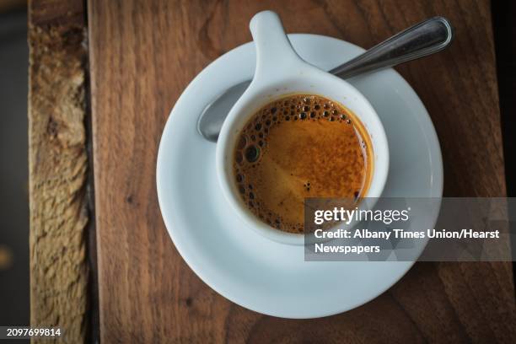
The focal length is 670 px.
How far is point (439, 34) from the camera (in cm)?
26.4
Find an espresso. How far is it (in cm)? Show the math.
Position in the image: (299, 158)
Opposite edges: (239, 189), (362, 125)
Span in pixels = √((362 - 239)² + (189 - 125)²) = 139 px
Real span ≈ 5.7 cm
Distance from the camera = focal length × real span / span in pixels = 670 × 5.7 / 139 = 27.5 cm
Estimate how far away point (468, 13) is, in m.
0.291
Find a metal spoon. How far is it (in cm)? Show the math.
Position in the image: (359, 65)
Opposite edges: (197, 120), (453, 29)
Span in pixels = √((453 - 197)² + (120 - 29)²) = 272 px
Real span ≈ 10.8 cm
Distance from the camera = focal length × real span / span in pixels = 670 × 10.8 / 272 = 26.6 cm
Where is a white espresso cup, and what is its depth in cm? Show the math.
Position in the image: (282, 83)
Opposite edges: (275, 13), (297, 244)
Span in pixels = √((297 - 275)² + (244 - 13)²) = 232 px
Real span ≈ 8.8 cm
Distance from the camera = focal length × real span / span in pixels = 670 × 8.8 / 232 = 25.4 cm
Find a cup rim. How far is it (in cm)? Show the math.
Position in the image: (229, 150)
Opposite edges: (217, 177), (383, 128)
Span in pixels = √((383 - 217)² + (177 - 128)²) = 173 px
Real span ≈ 6.4 cm
Distance from the camera = focal length × real span / span in pixels = 670 × 6.4 / 173 = 24.8 cm
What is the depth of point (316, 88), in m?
0.259
